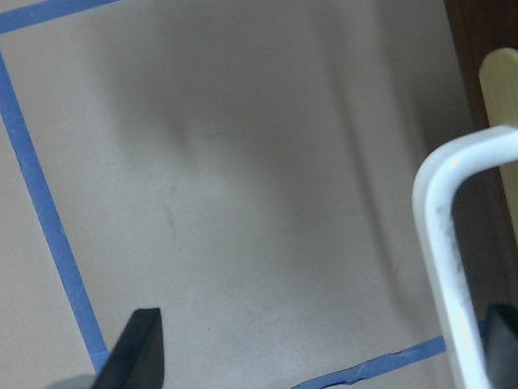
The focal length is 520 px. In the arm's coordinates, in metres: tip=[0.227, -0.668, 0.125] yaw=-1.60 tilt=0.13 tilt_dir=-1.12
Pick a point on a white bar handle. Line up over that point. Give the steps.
White bar handle: at (469, 155)
Going straight down, the gripper lands at: (277, 222)
Offset right in the image ≈ 0.048 m
Offset up in the image ≈ 0.048 m
Image right, in the arm's axes = (cos(yaw), sin(yaw)) = (cos(-1.60), sin(-1.60)) = (-0.029, -1.000)
Image up, in the arm's axes = (-sin(yaw), cos(yaw)) = (1.000, -0.029)
Move = offset right × image right + offset up × image up = 0.048 × (-0.029, -1.000) + 0.048 × (1.000, -0.029) = (0.047, -0.049) m
Target = tip + move = (0.227, -0.668) + (0.047, -0.049) = (0.274, -0.717) m
Length of the move = √(0.047² + (-0.049)²) = 0.068 m
Lined up already (within 0.02 m)? 0.068 ≥ 0.02, so no
